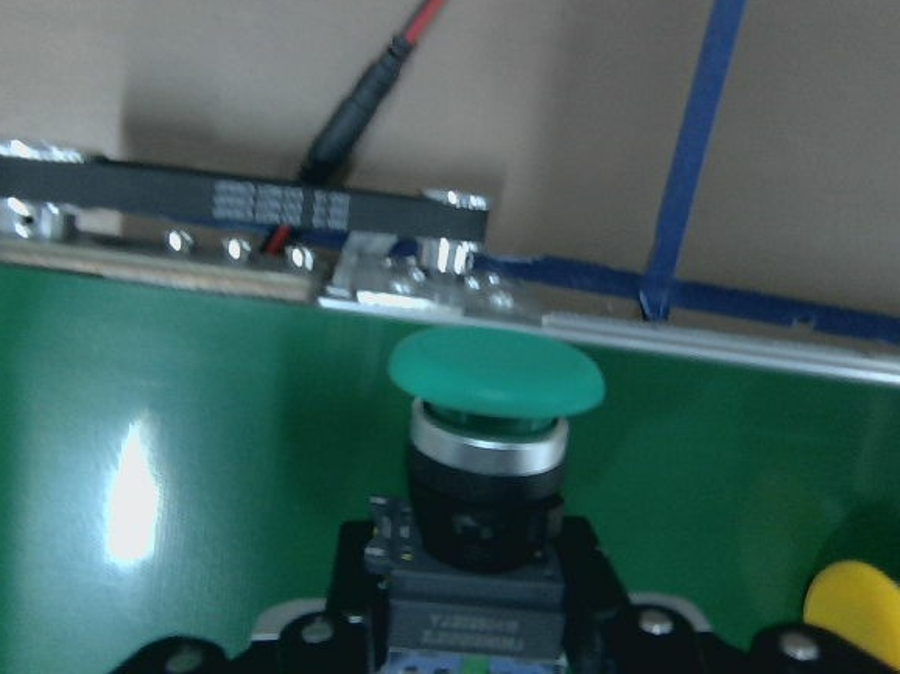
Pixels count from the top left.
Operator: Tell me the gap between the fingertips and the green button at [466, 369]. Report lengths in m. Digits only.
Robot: 0.050
